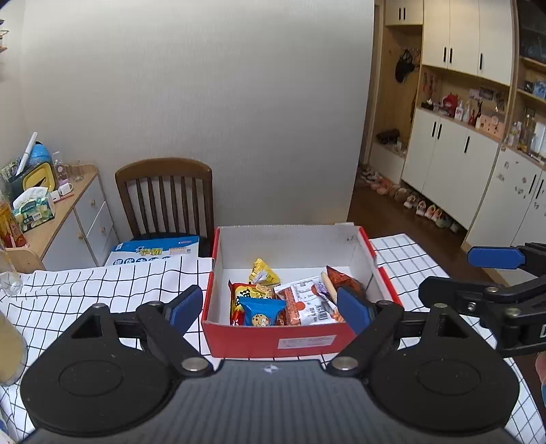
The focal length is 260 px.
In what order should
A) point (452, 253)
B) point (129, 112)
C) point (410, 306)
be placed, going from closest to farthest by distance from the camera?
1. point (410, 306)
2. point (129, 112)
3. point (452, 253)

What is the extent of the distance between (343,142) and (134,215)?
42.91 inches

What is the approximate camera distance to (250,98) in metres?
0.977

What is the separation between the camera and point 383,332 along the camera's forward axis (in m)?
0.074

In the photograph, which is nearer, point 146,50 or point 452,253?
point 146,50

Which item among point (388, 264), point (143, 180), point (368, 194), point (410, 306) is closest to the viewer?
point (410, 306)

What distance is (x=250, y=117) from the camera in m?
1.025

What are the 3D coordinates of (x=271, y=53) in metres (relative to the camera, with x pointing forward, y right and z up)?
(0.883, 0.008, 0.720)

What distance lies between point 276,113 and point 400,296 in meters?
0.898

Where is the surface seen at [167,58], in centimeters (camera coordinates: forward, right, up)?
(78.4, -40.1, 66.2)

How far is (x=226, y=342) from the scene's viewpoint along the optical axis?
0.327 m

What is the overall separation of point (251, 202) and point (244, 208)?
4.8cm

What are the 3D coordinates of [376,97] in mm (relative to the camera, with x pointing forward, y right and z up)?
(2537, 1250, 1527)

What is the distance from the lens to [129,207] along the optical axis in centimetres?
106.1

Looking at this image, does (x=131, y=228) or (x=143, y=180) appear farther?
(x=131, y=228)

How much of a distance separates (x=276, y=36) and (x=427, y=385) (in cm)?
114.9

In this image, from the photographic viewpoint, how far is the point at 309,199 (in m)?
1.352

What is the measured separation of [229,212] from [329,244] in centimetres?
83.3

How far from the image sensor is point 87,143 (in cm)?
85.6

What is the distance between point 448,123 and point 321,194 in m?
1.517

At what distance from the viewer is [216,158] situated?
1.092 meters

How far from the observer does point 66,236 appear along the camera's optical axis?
63.2 centimetres
